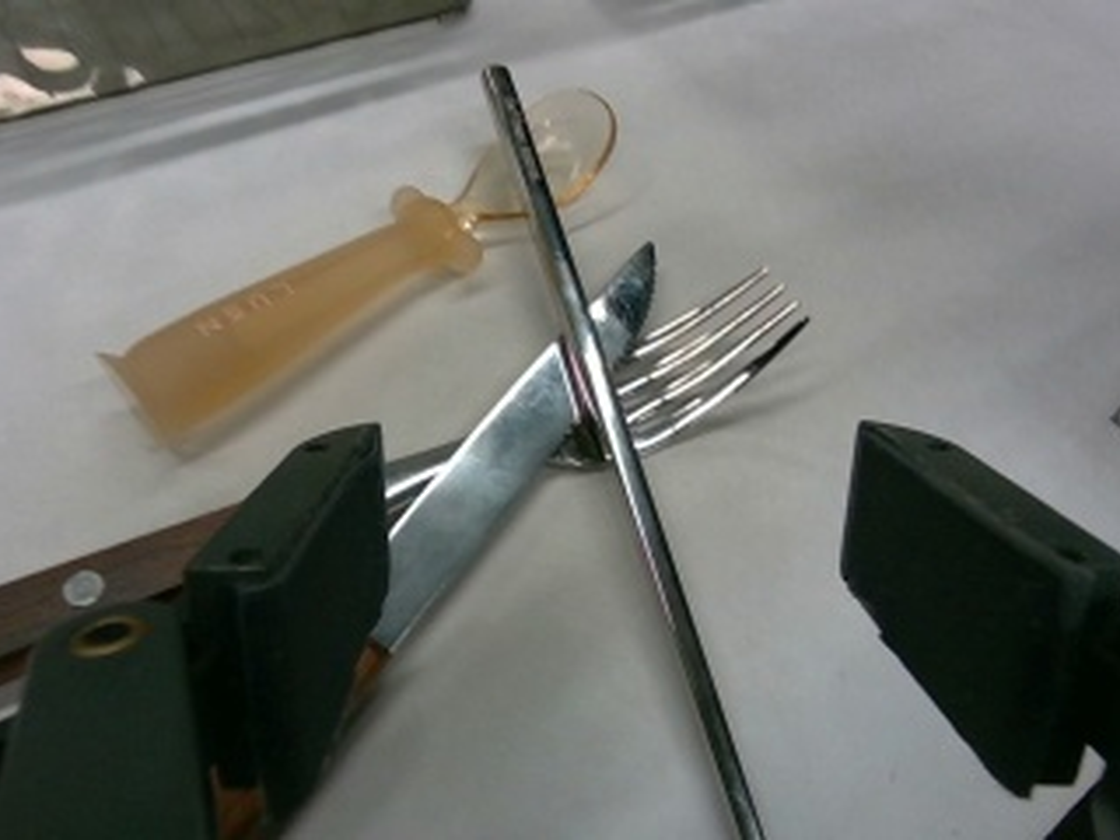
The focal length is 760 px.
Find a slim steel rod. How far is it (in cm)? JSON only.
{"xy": [593, 390], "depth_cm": 15.7}
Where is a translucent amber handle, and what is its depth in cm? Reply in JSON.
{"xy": [236, 341], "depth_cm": 14.4}
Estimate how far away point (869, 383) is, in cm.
17.7
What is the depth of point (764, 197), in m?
0.206
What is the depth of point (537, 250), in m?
0.176
